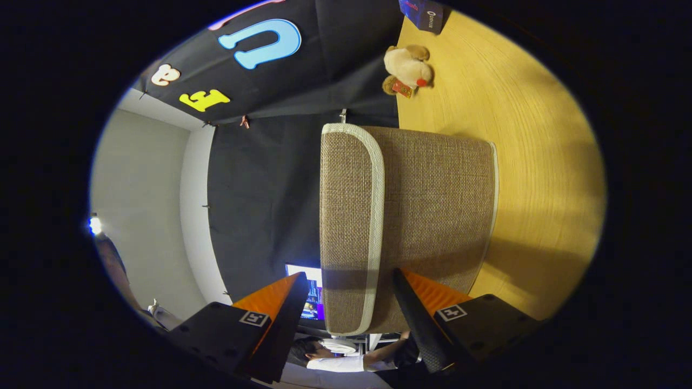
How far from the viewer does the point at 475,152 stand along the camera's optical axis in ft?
0.42

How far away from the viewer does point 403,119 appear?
0.49 metres

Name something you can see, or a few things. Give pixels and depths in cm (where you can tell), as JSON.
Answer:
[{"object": "person", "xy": [335, 359]}, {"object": "tan plush toy", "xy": [408, 69]}, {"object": "storage box", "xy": [432, 205], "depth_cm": 13.5}, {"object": "lit screen", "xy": [313, 292]}, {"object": "dark blue carton", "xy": [424, 13]}, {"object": "wooden table", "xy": [540, 162]}]

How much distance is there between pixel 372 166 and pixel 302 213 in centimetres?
93.6

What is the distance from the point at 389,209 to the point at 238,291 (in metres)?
1.72

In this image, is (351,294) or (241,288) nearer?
(351,294)

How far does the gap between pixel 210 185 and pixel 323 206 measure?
1.60 m

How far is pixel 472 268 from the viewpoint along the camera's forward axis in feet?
0.48

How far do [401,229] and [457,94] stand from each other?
0.24 meters

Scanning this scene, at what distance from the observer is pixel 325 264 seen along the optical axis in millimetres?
137

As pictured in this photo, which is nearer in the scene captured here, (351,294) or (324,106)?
(351,294)

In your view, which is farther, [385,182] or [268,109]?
[268,109]

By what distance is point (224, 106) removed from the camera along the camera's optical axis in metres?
0.84

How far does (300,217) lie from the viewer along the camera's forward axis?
3.314 feet

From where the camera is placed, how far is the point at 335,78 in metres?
0.70

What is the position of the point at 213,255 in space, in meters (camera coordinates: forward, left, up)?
(1.211, 1.282, -0.573)

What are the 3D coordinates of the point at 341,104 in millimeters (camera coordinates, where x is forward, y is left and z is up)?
(900, 56, 658)

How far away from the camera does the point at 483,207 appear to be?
137mm
